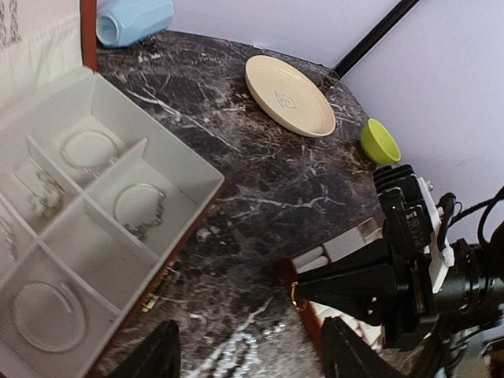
Would nudging the camera rightward bring the box lid at [42, 47] closer to the middle of the view?
a. yes b. no
b
To get farther from the box lid at [42, 47], which way should the gripper slide sideways in the camera's view, right or left?
a. right b. left
a
